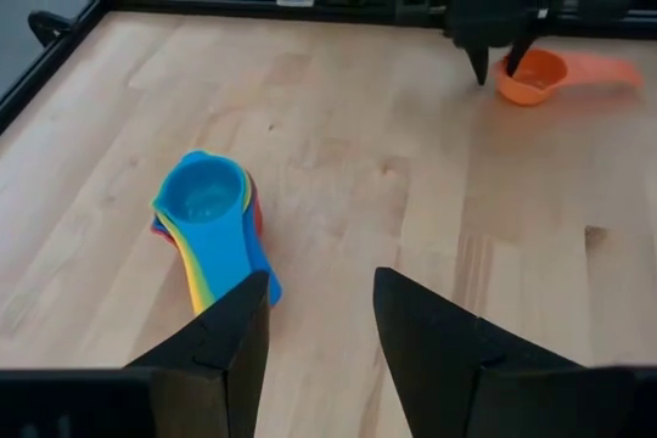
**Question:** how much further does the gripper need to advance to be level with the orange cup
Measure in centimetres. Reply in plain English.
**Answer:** Close to 31.4 centimeters.

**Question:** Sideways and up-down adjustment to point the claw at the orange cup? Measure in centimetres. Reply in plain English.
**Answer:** 24.6 centimeters right and 6.5 centimeters up, roughly.

